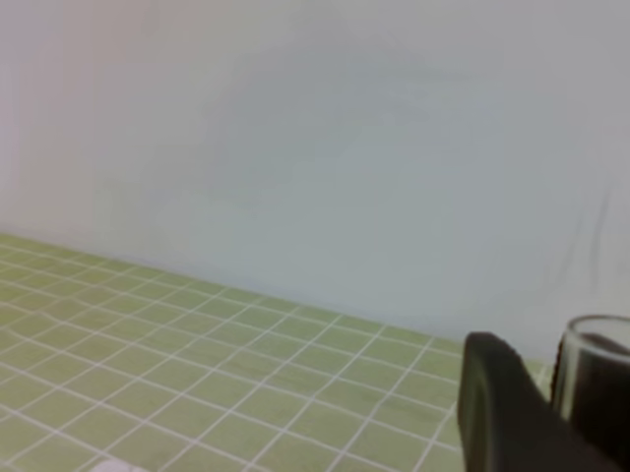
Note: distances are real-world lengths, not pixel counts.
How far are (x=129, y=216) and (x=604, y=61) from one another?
52.1 cm

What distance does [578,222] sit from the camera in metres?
0.464

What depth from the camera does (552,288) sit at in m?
0.489

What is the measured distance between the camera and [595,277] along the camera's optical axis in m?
0.469

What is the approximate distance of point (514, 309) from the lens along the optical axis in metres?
0.510

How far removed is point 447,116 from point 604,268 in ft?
0.558

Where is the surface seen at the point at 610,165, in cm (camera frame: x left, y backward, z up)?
(-22.3, -44.0, 6.4)

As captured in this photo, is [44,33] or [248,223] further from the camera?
[44,33]

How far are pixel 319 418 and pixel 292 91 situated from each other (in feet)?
0.966

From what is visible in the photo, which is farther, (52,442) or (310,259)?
(310,259)

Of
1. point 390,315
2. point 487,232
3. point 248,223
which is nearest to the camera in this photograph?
point 487,232

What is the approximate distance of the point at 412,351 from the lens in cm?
51.8

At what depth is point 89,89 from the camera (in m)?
0.680

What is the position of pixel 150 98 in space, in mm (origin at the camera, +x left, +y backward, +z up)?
(164, -639, 164)

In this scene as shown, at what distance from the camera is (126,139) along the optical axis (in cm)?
67.8

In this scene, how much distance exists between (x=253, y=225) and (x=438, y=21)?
27.0 cm

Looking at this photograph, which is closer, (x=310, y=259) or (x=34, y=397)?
(x=34, y=397)

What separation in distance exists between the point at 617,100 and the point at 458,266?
178 millimetres

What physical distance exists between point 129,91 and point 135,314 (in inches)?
9.52

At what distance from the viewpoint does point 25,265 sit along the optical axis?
738mm

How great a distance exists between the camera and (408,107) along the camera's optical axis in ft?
1.650

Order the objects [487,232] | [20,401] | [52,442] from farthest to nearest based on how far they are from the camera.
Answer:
[487,232] → [20,401] → [52,442]

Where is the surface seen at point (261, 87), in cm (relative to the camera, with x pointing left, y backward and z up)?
(4.1, -56.7, 15.7)
